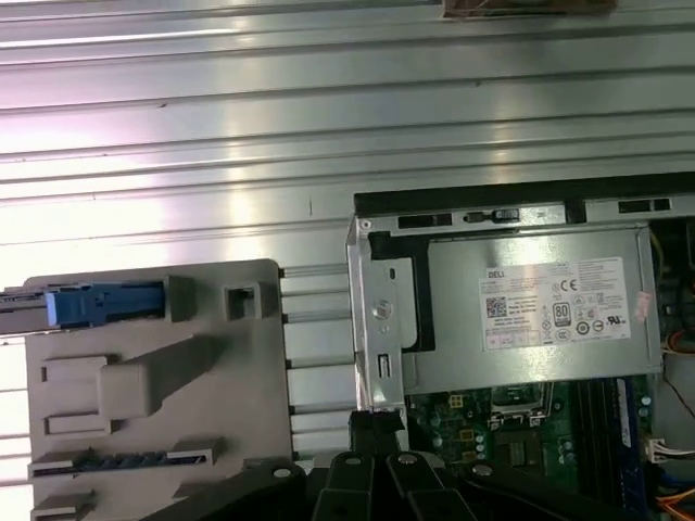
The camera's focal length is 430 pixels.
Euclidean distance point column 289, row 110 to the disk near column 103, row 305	9.0 in
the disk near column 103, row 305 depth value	9.8 in
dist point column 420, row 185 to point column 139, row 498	14.2 in
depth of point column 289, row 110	15.1 in
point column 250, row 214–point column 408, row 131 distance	6.3 in
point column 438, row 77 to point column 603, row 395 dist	12.2 in
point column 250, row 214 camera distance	14.9 in
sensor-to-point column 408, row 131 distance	15.2 in
